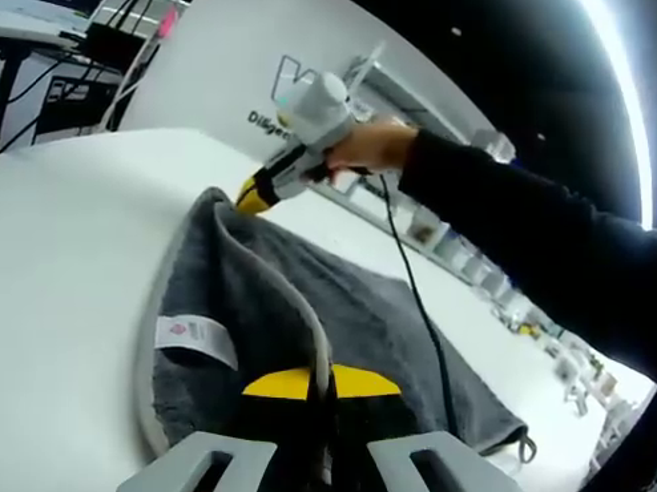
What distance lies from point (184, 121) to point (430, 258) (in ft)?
9.26

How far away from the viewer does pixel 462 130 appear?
302.4 cm

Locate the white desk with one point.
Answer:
(20, 270)

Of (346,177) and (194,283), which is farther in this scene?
(346,177)

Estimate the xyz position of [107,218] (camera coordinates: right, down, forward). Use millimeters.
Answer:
(-178, -22, 176)

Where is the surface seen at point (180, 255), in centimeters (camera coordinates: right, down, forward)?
(-11.4, 0.8, 19.5)

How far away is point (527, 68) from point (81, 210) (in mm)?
3015

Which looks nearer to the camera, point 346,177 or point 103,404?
point 103,404

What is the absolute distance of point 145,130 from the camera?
0.49 metres

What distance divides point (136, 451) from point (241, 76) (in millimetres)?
2782

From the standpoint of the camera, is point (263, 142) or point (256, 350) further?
point (263, 142)

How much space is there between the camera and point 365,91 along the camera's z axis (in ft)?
8.08

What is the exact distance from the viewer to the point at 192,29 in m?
1.79

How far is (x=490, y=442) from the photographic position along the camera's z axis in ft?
0.56

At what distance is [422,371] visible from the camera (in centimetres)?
23.5

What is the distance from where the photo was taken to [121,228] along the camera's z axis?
0.594 ft

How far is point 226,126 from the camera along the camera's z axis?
236.1 cm

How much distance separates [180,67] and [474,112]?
337.0cm
